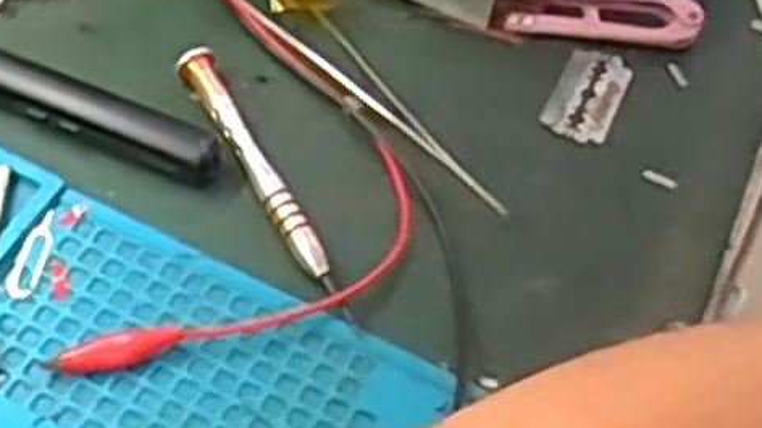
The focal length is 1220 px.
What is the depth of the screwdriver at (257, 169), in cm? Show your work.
Opposite edges: (187, 50), (328, 292)
Real size across the line of sight ≈ 9.0 cm
Apparent size = √((328 − 187)² + (292 − 50)²) = 280 px
Distance from the camera = focal length × real size ÷ apparent size = 1220 × 9.0 ÷ 280 = 39.2 cm
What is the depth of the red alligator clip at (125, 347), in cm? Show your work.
Opposite edges: (49, 367), (186, 333)
Real size across the line of sight ≈ 4.0 cm
Apparent size = √((186 − 49)² + (367 − 333)²) = 141 px
Distance from the camera = focal length × real size ÷ apparent size = 1220 × 4.0 ÷ 141 = 34.6 cm
